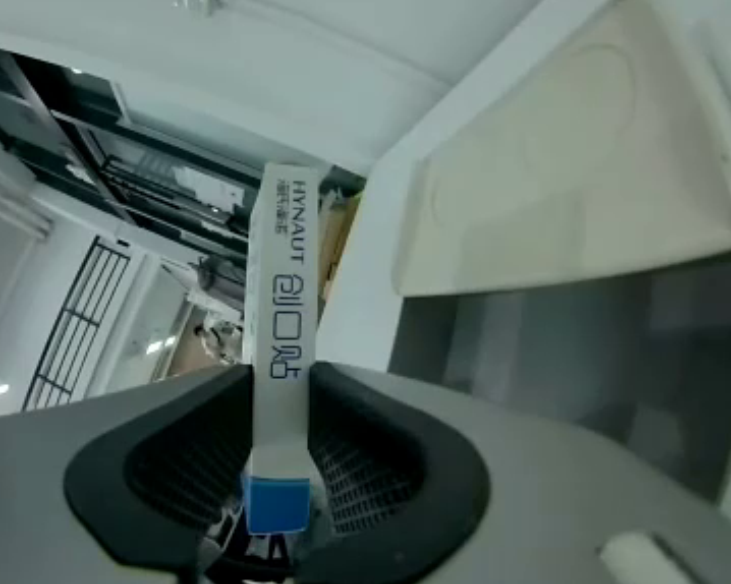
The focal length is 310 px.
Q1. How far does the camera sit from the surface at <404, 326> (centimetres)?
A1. 29 centimetres.

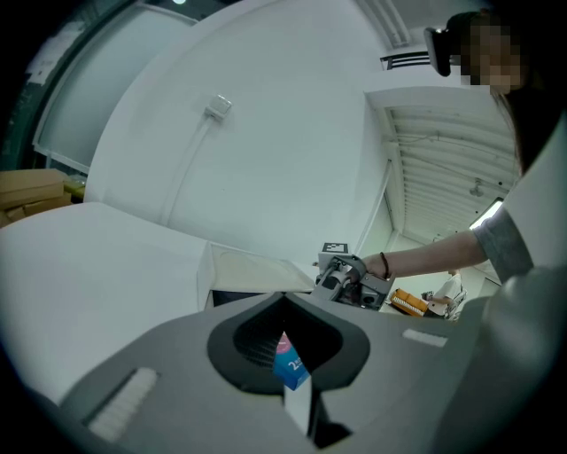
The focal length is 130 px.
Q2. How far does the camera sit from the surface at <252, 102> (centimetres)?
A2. 46 centimetres.

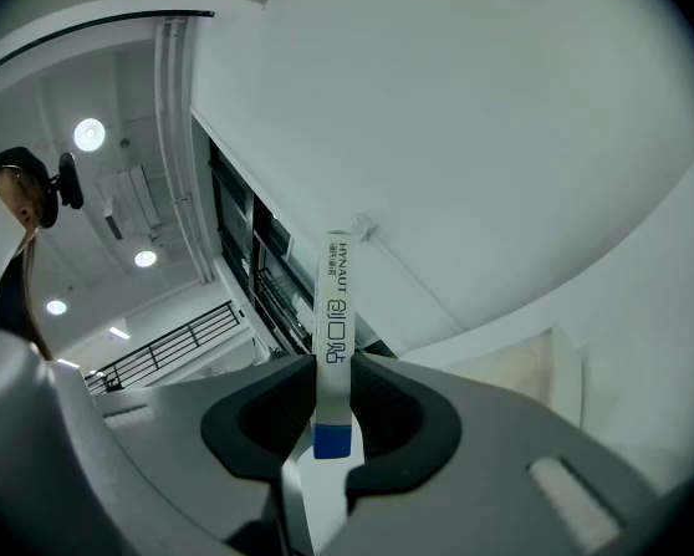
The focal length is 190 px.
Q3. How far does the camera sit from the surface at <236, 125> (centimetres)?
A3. 95 centimetres.

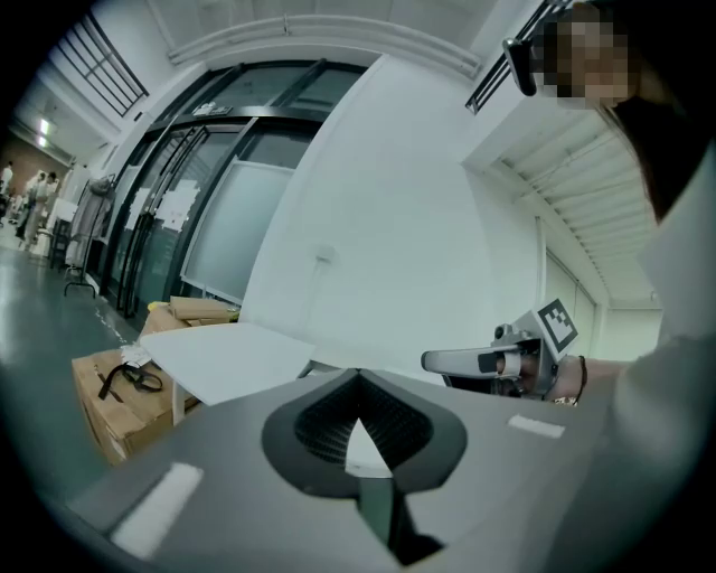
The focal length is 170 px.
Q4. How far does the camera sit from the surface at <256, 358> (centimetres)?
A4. 49 centimetres.

